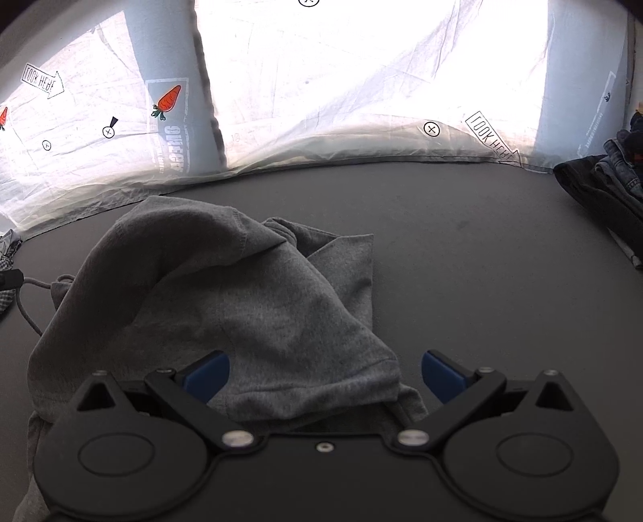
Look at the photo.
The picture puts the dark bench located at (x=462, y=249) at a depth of 11.8 inches.
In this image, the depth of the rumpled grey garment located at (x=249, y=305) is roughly 7.9 inches.
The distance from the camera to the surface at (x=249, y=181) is 18.0 inches.
